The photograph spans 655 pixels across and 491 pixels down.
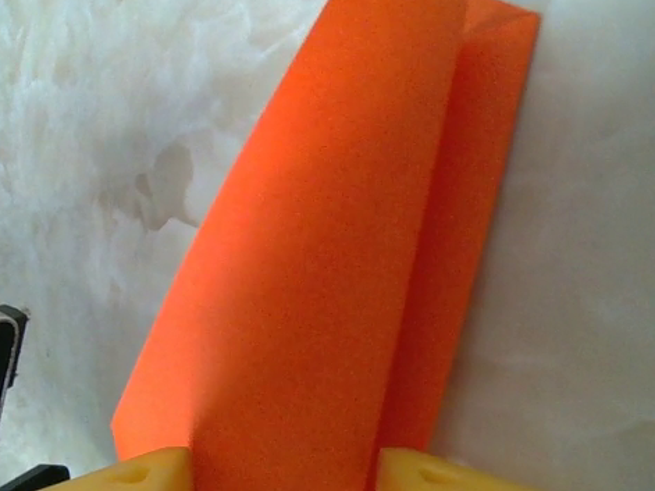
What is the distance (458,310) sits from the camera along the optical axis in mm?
96

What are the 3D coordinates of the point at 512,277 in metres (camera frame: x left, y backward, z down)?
(-0.030, -0.092, 0.005)

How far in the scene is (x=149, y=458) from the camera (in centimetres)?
8.1

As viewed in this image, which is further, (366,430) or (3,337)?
(3,337)

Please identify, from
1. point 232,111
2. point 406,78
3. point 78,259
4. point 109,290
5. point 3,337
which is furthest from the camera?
point 78,259

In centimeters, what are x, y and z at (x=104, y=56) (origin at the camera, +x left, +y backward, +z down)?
(8.6, -20.8, -7.3)

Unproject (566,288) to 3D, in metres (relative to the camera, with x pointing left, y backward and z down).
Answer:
(-0.036, -0.085, 0.007)

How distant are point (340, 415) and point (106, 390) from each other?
0.161 meters

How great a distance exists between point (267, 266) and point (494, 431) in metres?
0.048

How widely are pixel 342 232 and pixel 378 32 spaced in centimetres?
3.0

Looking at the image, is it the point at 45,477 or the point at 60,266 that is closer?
the point at 45,477

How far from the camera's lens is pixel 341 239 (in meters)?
0.085

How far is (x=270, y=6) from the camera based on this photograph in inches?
5.29

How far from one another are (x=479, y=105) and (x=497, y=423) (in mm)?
53

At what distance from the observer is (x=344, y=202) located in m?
0.084

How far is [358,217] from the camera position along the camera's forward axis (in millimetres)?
85

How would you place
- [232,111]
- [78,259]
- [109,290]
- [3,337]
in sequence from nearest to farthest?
1. [3,337]
2. [232,111]
3. [109,290]
4. [78,259]

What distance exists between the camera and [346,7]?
0.082 metres

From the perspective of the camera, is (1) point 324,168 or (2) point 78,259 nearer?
(1) point 324,168

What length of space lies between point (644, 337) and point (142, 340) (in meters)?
0.160

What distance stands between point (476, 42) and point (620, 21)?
2.0 centimetres

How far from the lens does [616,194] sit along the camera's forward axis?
0.264ft

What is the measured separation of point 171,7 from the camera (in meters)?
0.169
